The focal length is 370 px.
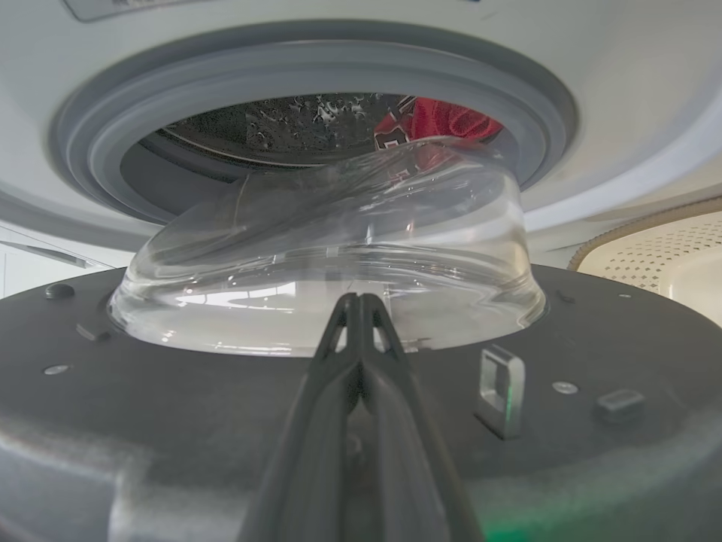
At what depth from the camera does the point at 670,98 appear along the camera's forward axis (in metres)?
0.171

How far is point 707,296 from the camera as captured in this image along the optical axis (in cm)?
39.1

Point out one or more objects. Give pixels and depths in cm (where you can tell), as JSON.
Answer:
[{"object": "washing machine", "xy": [655, 114], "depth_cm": 18.4}, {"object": "clothes", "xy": [447, 119]}]

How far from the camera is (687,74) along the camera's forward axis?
0.155 m

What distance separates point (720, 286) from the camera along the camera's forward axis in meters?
0.379

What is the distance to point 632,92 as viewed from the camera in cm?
16.5

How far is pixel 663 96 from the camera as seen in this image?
17.0 centimetres

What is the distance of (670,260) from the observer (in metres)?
0.363

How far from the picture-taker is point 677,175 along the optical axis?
23.4 centimetres

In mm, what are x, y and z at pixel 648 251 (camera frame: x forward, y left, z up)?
(355, -275, 19)
